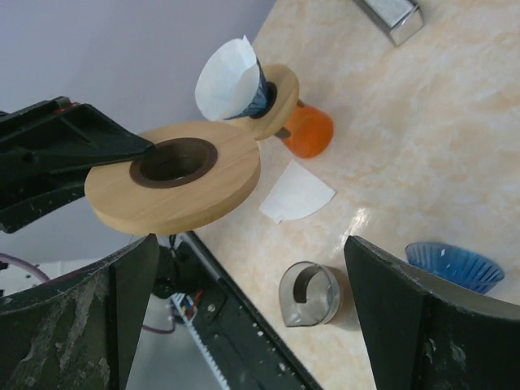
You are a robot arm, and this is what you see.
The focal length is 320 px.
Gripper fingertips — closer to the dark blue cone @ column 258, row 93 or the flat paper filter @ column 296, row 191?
The dark blue cone.
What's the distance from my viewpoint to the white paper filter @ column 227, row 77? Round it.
44 centimetres.
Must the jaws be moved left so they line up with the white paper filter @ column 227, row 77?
Yes.
